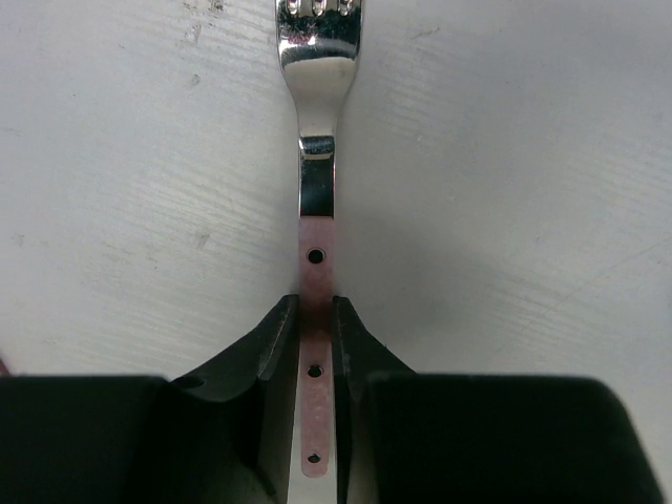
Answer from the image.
1. I'd like to know how much farther pixel (218, 203) is than pixel (605, 390) from where the camera is. Answer in a sentence.
The depth offset of pixel (218, 203) relative to pixel (605, 390) is 10 cm.
2. depth of the white bench located at (525, 158)
Answer in a sentence.
The distance between the lens and the white bench located at (525, 158) is 13 cm.
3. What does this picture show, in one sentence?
A black two-fingered gripper holds a metal fork by its pink handle above a scuffed white surface.
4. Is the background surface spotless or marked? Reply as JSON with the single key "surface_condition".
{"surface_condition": "marked"}
5. Could you estimate how far pixel (657, 292) is from the camera? Answer in a sentence.
The picture puts pixel (657, 292) at a depth of 15 cm.
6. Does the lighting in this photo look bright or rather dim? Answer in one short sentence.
The lighting looks rather dim.
7. What depth does the camera see pixel (432, 43) at? Answer in a sentence.
From where the picture was taken, pixel (432, 43) is about 12 cm away.
